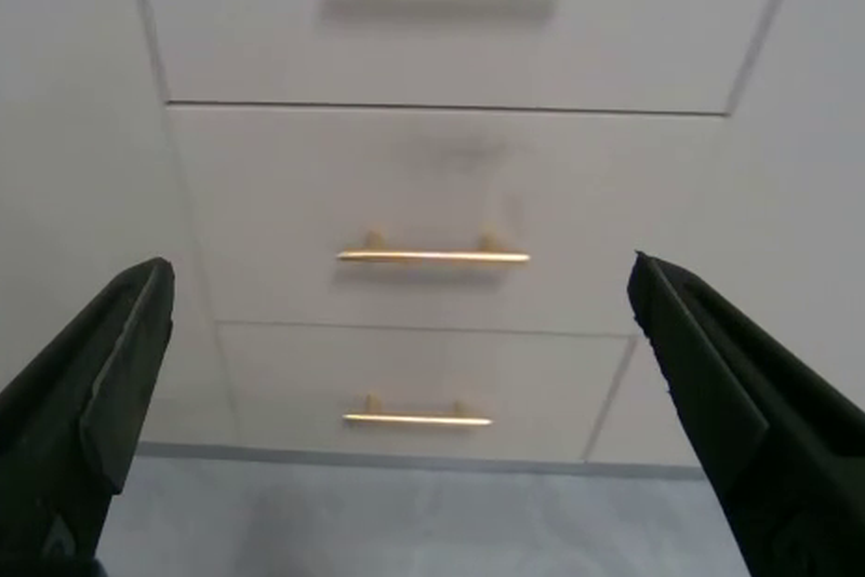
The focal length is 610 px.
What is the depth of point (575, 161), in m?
0.497
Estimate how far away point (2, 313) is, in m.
0.645
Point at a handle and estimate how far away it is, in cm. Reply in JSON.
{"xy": [372, 415], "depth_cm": 74.7}
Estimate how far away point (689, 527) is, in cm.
76.3
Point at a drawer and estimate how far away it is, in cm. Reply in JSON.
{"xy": [616, 30], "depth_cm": 42.2}
